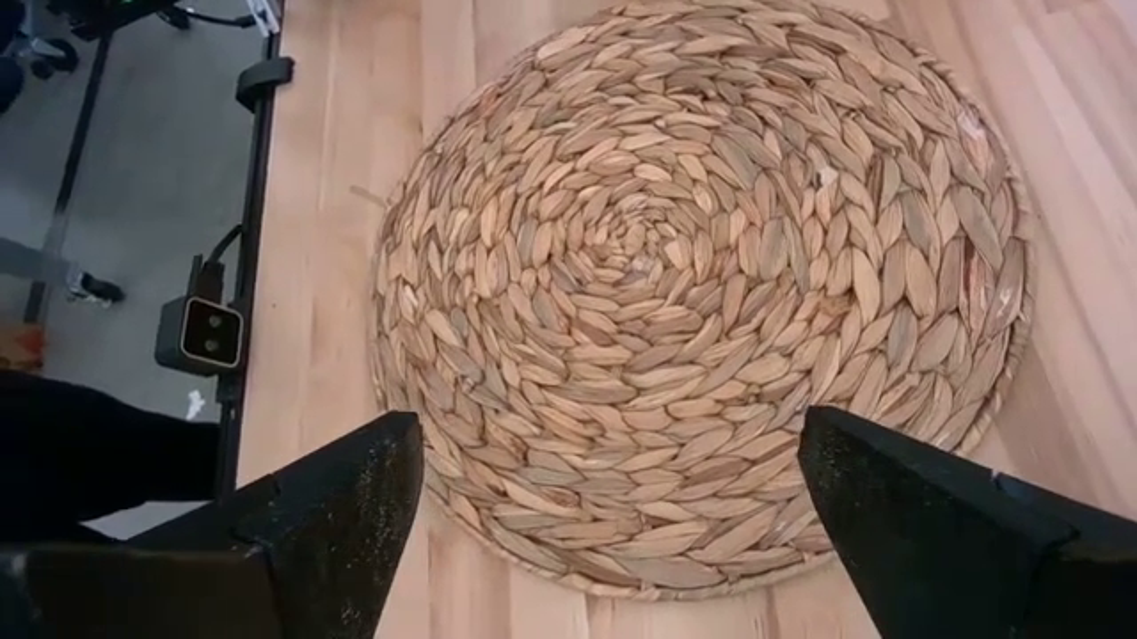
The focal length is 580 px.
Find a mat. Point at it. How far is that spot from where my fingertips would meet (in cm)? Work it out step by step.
Where the fingertips would meet: pixel (621, 423), depth ≈ 10.9 cm
Mat: pixel (693, 286), depth ≈ 32.0 cm
Forward = object depth − fingertip depth = 32.0 − 10.9 = 21.1 cm
Right of the fingertips ≈ 6.1 cm
Down from the fingertips ≈ -4.0 cm
Total distance = √(forward² + right² + down²) = √(21.1² + 6.1² + (-4.0)²) = 22.3 cm
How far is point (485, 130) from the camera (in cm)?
40.1
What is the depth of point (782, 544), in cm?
26.7
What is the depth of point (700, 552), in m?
0.276
